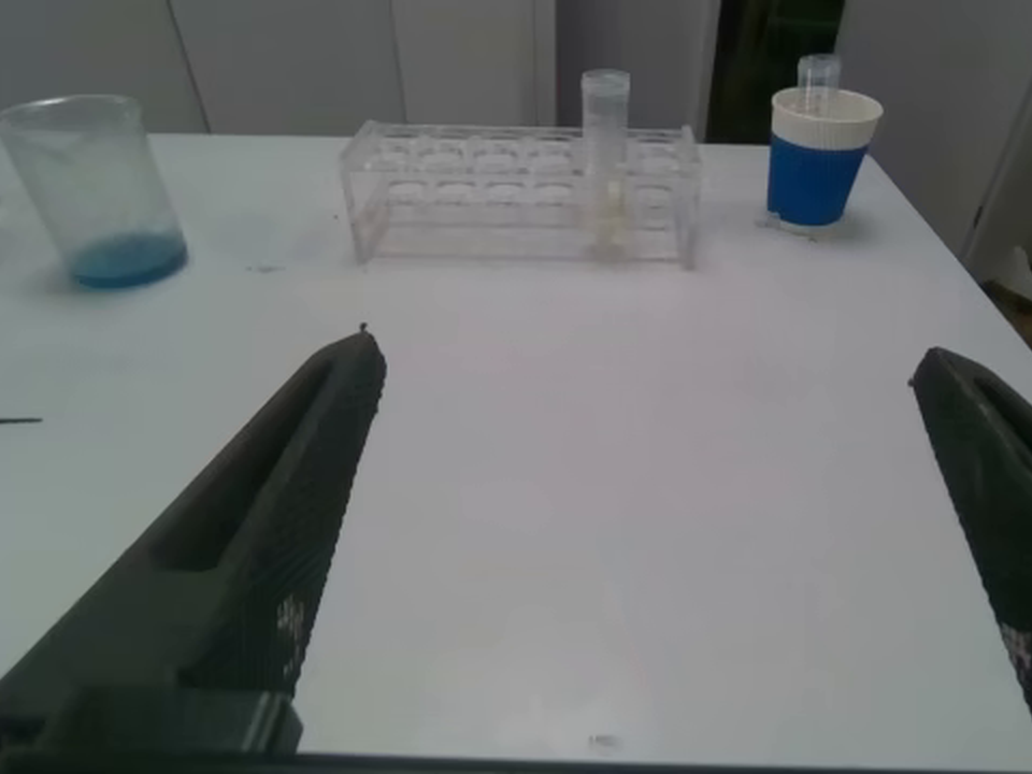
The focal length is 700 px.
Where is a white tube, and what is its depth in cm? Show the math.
Location: (605, 160)
Opposite edges: (605, 69), (605, 261)
Size in pixels = 261 - 69 = 192 px
Physical size ≈ 12.5 cm
Depth = focal length × physical size / size in pixels = 700 × 12.5 / 192 = 45.6 cm
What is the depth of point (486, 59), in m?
1.13
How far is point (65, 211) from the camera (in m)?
0.42
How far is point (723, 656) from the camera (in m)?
0.27
